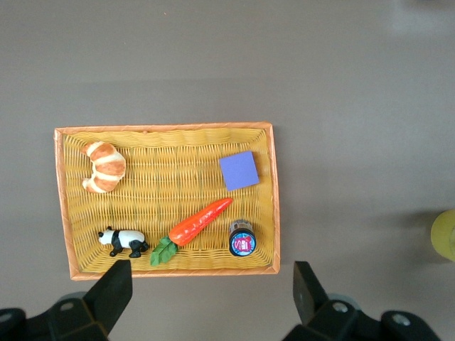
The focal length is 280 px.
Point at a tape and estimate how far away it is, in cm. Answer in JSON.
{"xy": [444, 234], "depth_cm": 55.2}
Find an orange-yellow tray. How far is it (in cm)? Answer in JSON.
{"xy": [163, 130], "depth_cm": 50.0}
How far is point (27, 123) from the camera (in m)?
0.55
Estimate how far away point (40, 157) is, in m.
0.55
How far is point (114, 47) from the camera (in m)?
0.54
